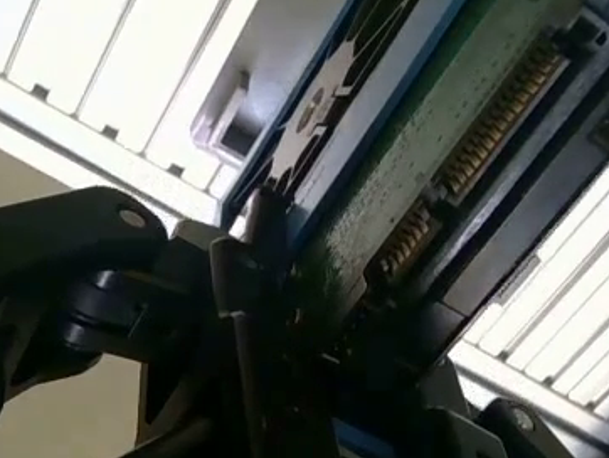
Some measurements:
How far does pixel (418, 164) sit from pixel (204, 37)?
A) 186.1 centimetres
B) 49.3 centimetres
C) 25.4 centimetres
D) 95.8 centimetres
C) 25.4 centimetres
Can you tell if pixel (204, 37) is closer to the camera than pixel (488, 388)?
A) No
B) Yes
B) Yes
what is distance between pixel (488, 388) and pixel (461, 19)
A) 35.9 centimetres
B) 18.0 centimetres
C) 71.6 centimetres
A) 35.9 centimetres
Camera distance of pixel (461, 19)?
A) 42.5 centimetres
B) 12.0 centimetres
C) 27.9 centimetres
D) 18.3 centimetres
B) 12.0 centimetres
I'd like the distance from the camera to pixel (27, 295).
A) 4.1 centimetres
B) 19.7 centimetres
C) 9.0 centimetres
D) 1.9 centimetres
C) 9.0 centimetres
